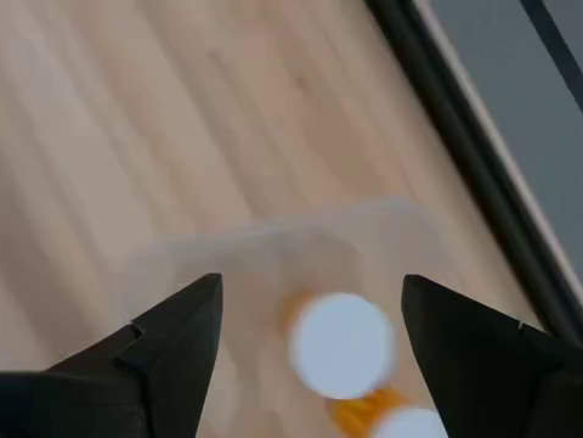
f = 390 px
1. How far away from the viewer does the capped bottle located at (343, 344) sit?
6.9 inches.
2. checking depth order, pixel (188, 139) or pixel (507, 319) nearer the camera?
Pixel (507, 319).
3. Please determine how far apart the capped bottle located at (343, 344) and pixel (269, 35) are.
7.7 inches.
